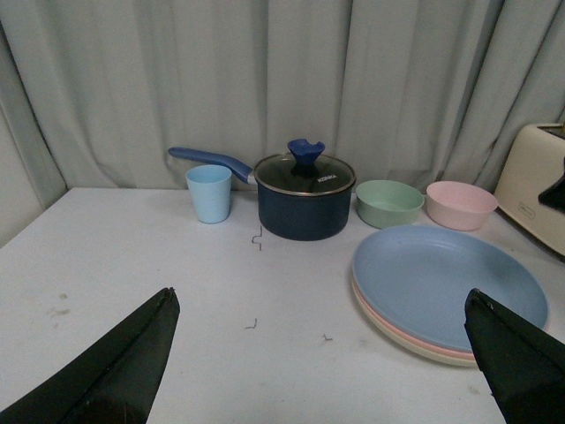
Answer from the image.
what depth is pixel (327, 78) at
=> 0.573 m
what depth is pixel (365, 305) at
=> 0.416 m
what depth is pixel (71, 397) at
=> 0.062 m
